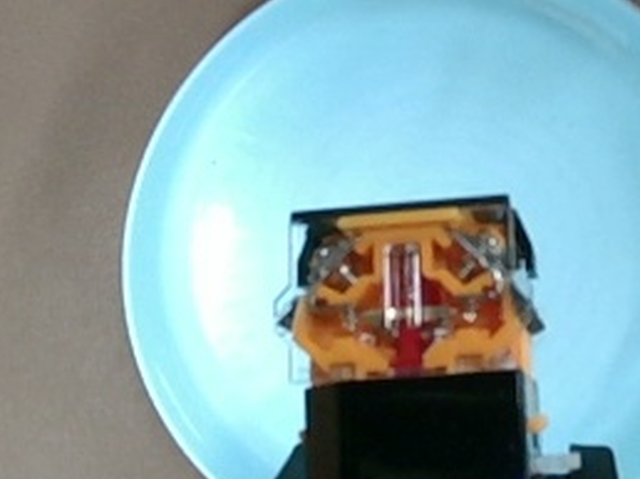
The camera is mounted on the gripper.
**Where in the image do you see the orange switch, and how far from the camera (in m)?**
(408, 304), 0.145 meters

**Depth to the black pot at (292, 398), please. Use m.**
Not visible.

